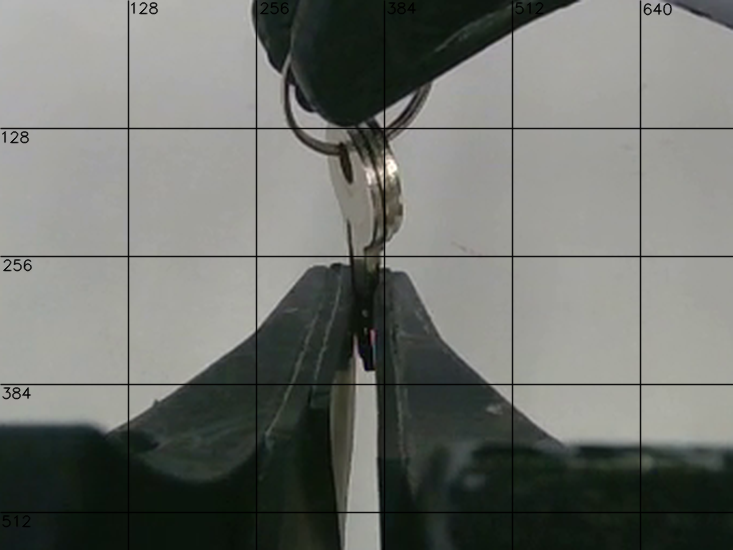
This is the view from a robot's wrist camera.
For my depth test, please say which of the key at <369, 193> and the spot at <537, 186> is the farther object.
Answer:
the spot at <537, 186>
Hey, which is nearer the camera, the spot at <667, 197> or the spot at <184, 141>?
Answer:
the spot at <184, 141>
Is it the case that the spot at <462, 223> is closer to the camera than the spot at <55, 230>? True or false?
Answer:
false
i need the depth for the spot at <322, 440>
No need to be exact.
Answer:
9 cm
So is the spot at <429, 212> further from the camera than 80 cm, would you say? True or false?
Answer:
false
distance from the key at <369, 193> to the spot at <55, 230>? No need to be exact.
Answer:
22 cm
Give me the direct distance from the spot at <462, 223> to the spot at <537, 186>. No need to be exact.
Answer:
5 cm
